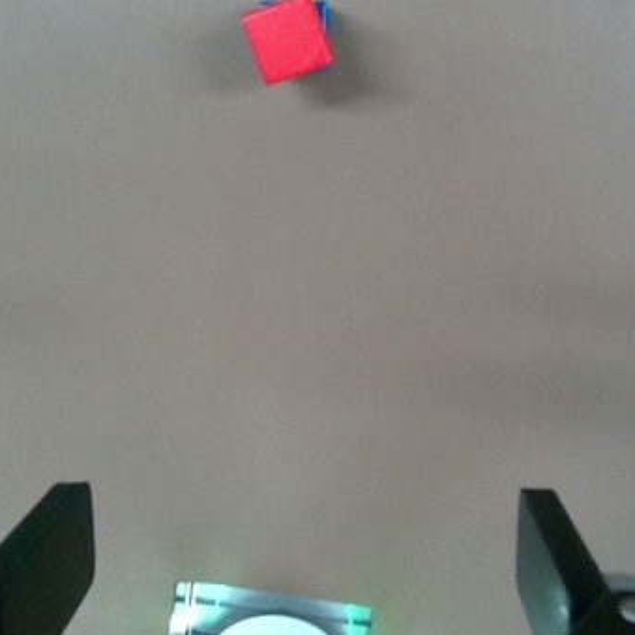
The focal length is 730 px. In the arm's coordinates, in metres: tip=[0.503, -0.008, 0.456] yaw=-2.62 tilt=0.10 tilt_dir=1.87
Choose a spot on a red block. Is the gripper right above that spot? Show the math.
Red block: pixel (287, 38)
Going straight down, the gripper lands at: (354, 196)
Gap right in the image ≈ -0.042 m
Gap up in the image ≈ 0.124 m
Image right, in the arm's axes = (cos(yaw), sin(yaw)) = (cos(-2.62), sin(-2.62)) = (-0.867, -0.498)
Image up, in the arm's axes = (-sin(yaw), cos(yaw)) = (0.498, -0.867)
Move = gap right · image right + gap up · image up = -0.042 · (-0.867, -0.498) + 0.124 · (0.498, -0.867) = (0.098, -0.087) m
Target = tip + move = (0.503, -0.008) + (0.098, -0.087) = (0.601, -0.095) m
Length of the move = √(0.098² + (-0.087)²) = 0.131 m
Lined up (within 0.02 m)? 0.131 ≥ 0.02, so no
